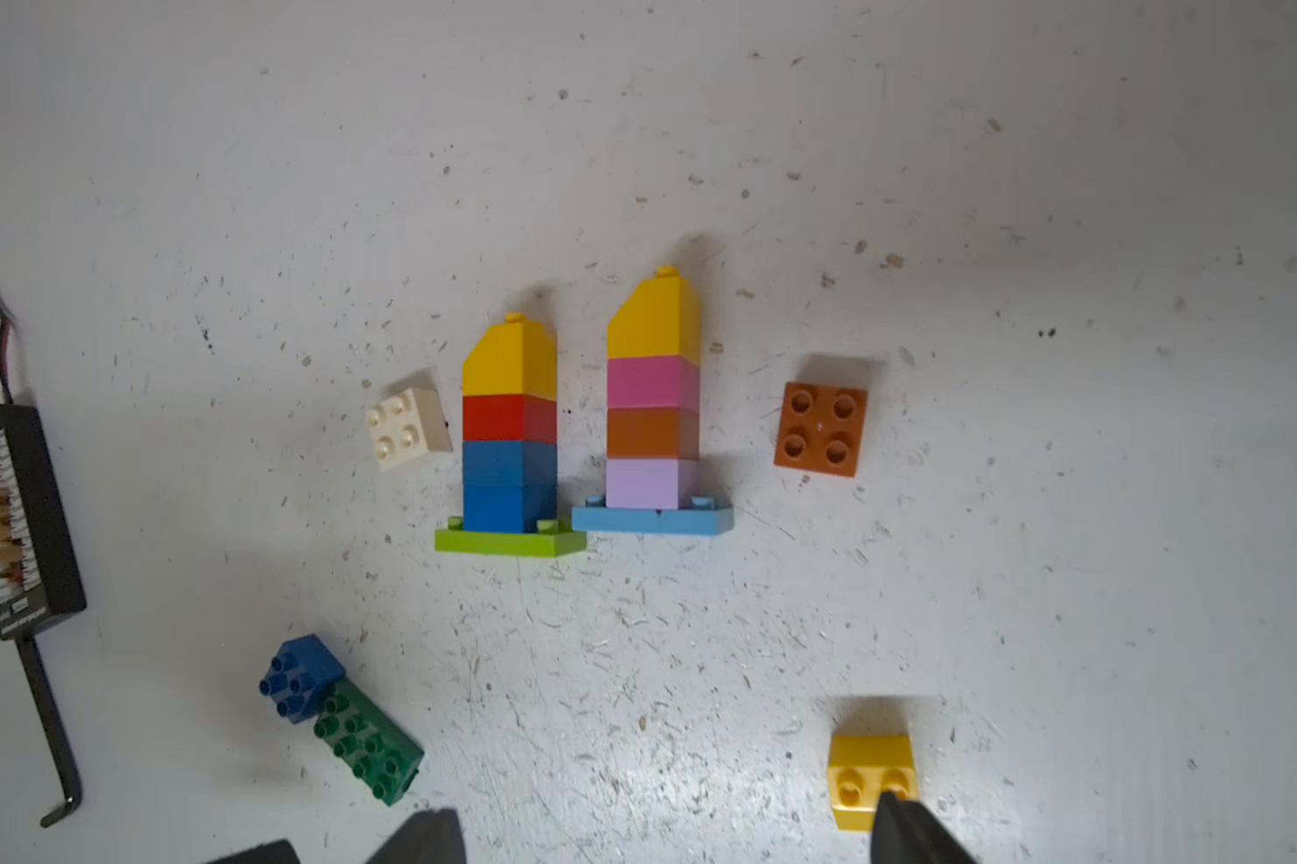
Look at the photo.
How far apart are the lime plate at (511, 545) and the white brick at (408, 428) in real space, point to point?
Answer:
0.085 metres.
How far apart are the light-blue plate at (655, 523) and the brown square at (820, 428) in real space, point to point?
Answer:
0.074 metres.
Let's figure out how wide the white brick is.
Answer:
0.038 metres.
Would you say the brown square is wider than 0.071 metres?
Answer:
No.
What is the distance between the camera and the white brick?
Answer:
0.291 metres.
